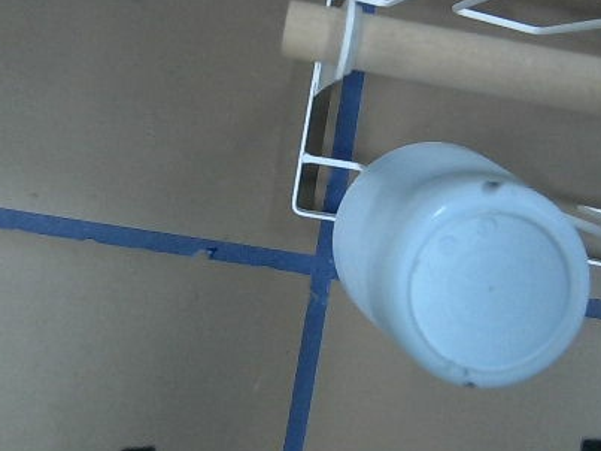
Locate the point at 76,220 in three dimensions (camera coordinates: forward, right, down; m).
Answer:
(0.329, -0.105, -0.003)

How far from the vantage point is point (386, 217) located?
0.191 metres

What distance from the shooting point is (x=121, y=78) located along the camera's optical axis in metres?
0.320

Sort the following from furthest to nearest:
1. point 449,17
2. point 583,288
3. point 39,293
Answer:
point 39,293
point 449,17
point 583,288

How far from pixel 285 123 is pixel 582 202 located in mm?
145

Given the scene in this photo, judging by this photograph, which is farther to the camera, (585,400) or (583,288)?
(585,400)

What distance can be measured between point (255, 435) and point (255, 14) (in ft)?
0.661

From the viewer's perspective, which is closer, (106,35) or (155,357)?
(106,35)

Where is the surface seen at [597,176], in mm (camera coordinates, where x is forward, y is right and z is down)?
(324, 140, -23)

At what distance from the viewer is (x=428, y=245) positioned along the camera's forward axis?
0.556 feet

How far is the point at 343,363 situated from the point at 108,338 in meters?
0.114

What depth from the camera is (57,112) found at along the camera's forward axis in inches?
12.68

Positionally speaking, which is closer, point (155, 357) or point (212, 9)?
point (212, 9)

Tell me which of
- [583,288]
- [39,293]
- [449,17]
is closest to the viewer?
[583,288]

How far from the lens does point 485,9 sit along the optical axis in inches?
12.34

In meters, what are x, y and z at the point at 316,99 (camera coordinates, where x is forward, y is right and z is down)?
(0.319, 0.008, -0.058)

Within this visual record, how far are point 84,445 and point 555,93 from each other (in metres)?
0.282

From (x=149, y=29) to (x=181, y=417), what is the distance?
0.609 feet

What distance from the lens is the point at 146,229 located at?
32.9 cm

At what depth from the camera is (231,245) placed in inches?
13.01

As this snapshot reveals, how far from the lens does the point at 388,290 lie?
17.4 centimetres

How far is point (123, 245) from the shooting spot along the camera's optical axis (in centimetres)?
33.1

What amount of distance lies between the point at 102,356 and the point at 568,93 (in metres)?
0.254
